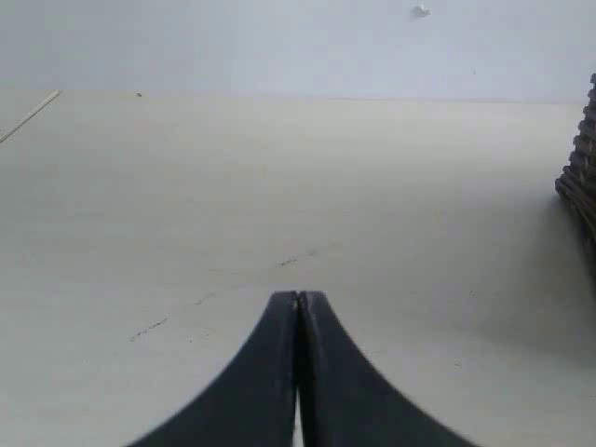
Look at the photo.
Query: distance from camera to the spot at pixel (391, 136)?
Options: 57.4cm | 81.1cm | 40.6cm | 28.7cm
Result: 57.4cm
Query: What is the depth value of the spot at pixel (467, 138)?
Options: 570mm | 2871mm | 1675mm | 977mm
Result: 570mm
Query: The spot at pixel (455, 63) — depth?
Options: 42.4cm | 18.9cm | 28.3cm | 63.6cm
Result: 63.6cm
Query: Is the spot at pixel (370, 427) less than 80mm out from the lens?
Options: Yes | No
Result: Yes
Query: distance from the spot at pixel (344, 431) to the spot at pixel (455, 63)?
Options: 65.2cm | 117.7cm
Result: 65.2cm
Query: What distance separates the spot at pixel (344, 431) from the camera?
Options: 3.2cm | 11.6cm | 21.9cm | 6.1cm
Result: 6.1cm
